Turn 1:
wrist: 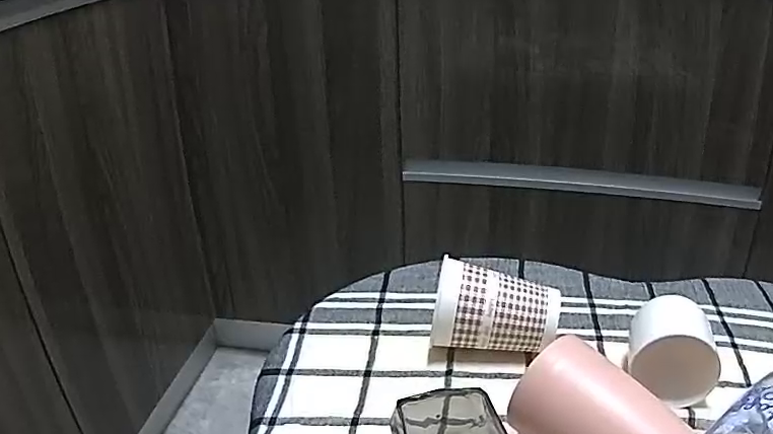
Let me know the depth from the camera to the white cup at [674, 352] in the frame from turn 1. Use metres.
0.407 m
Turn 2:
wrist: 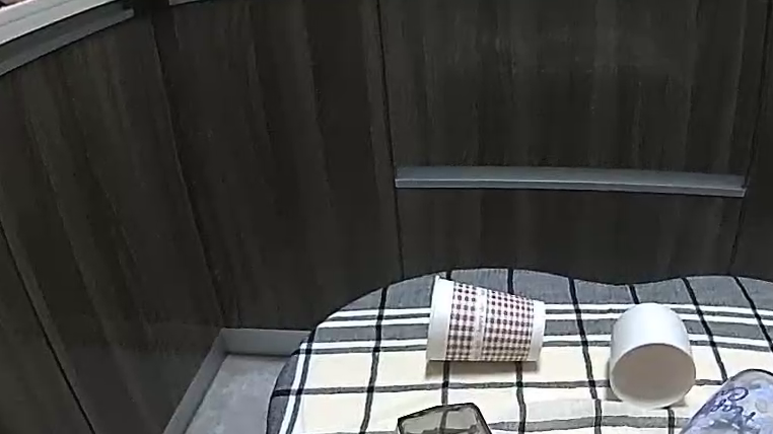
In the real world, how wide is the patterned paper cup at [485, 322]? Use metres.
0.062 m
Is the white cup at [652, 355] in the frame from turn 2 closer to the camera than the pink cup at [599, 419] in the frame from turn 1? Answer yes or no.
no
